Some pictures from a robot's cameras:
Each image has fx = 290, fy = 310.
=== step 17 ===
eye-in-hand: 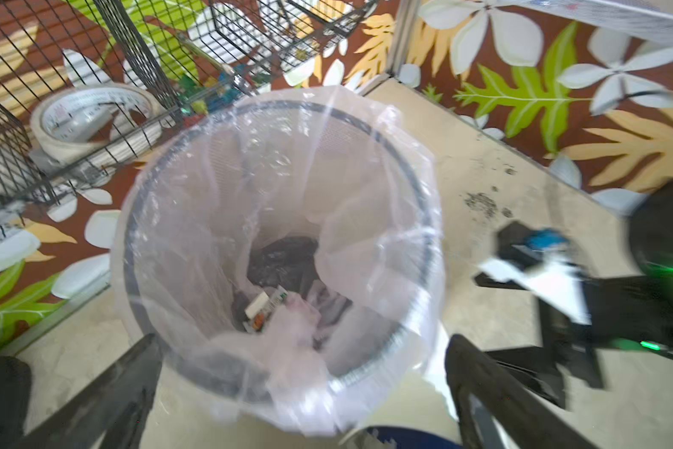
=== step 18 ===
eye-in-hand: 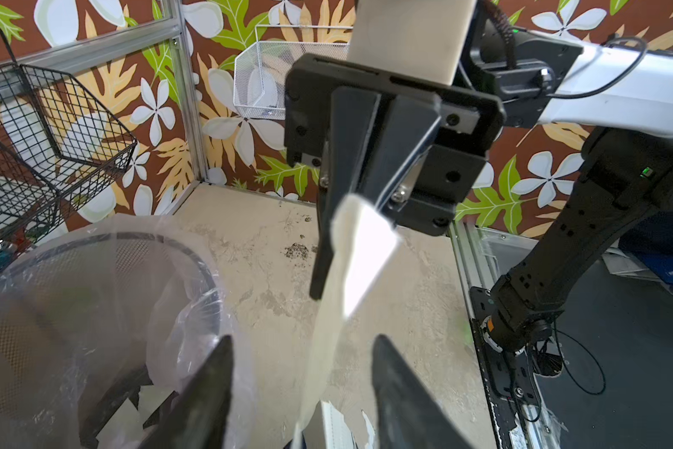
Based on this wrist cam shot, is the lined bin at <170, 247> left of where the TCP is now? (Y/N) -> Y.
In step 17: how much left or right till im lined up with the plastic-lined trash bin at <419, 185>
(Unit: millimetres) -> 93 right
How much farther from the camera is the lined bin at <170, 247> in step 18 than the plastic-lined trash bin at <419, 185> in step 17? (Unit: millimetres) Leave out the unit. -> 84
